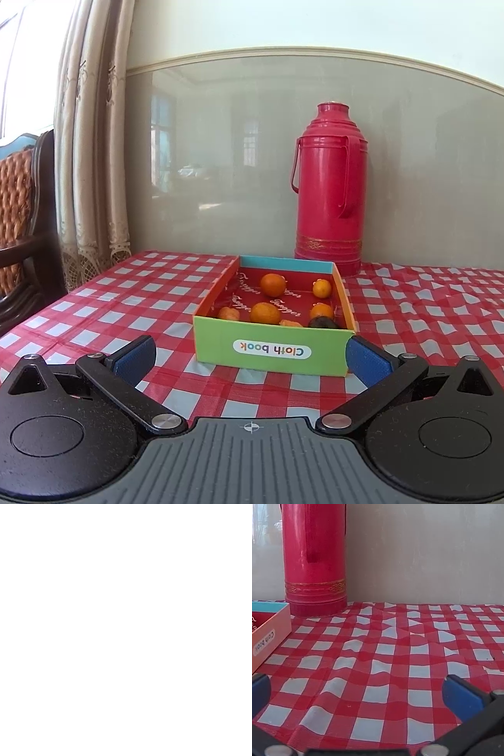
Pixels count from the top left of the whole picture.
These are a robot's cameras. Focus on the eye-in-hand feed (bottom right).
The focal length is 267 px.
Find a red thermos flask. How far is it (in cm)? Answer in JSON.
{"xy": [314, 538], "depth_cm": 52.3}
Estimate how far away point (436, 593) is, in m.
0.683
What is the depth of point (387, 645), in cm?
44.8
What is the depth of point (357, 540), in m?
0.674
